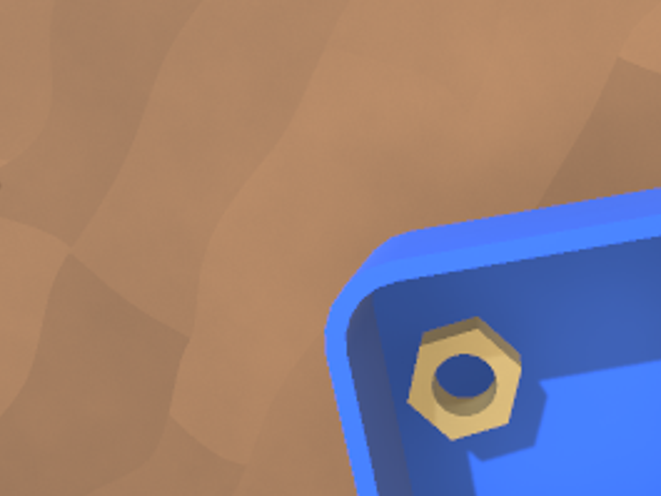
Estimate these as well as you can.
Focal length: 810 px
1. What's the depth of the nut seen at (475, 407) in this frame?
25.3 cm
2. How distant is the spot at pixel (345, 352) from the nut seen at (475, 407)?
6.3 cm
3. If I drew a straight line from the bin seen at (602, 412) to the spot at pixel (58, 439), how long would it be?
18.3 cm
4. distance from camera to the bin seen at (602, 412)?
25.6 cm
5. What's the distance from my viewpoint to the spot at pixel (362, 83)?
25.8 cm
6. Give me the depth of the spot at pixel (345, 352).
21.3 cm
